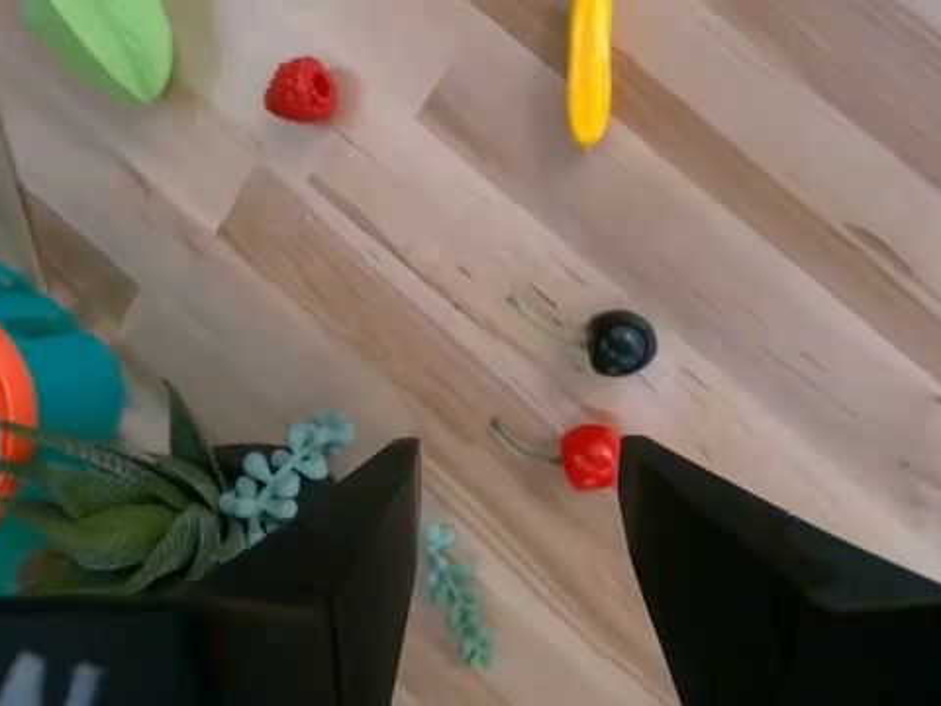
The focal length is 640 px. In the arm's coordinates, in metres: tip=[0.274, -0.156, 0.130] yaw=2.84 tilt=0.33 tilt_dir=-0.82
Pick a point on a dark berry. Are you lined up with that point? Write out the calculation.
Dark berry: pixel (620, 342)
Spot straight below the gripper: (595, 343)
Error right in the picture ≈ 0.008 m
Error up in the picture ≈ 0.000 m
Picture right, in the arm's axes = (cos(yaw), sin(yaw)) = (cos(2.84), sin(2.84)) = (-0.955, 0.297)
Picture up, in the arm's axes = (-sin(yaw), cos(yaw)) = (-0.297, -0.955)
Move = error right × picture right + error up × picture up = 0.008 × (-0.955, 0.297) + 0.000 × (-0.297, -0.955) = (-0.008, 0.002) m
Goal = tip + move = (0.274, -0.156) + (-0.008, 0.002) = (0.266, -0.154) m
Distance to move = √((-0.008)² + 0.002²) = 0.008 m
Lined up (within 0.02 m)? 0.008 < 0.02, so yes
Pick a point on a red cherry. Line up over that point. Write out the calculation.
Red cherry: pixel (589, 455)
Spot straight below the gripper: (595, 343)
Error right in the picture ≈ -0.001 m
Error up in the picture ≈ -0.043 m
Picture right, in the arm's axes = (cos(yaw), sin(yaw)) = (cos(2.84), sin(2.84)) = (-0.955, 0.297)
Picture up, in the arm's axes = (-sin(yaw), cos(yaw)) = (-0.297, -0.955)
Move = error right × picture right + error up × picture up = -0.001 × (-0.955, 0.297) + (-0.043) × (-0.297, -0.955) = (0.014, 0.041) m
Goal = tip + move = (0.274, -0.156) + (0.014, 0.041) = (0.288, -0.115) m
Distance to move = √(0.014² + 0.041²) = 0.043 m
Lined up before moving (within 0.02 m)? 0.043 ≥ 0.02, so no
